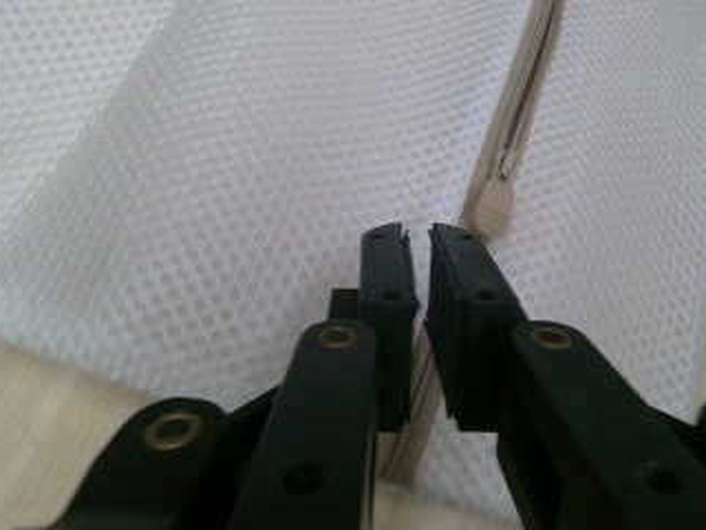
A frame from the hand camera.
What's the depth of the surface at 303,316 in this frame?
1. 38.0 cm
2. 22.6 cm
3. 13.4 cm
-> 3.
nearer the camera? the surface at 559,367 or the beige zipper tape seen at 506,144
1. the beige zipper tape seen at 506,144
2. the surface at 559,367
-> 2.
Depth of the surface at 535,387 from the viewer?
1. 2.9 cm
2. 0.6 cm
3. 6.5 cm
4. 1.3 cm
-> 3.
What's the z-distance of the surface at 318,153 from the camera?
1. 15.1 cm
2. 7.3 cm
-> 1.
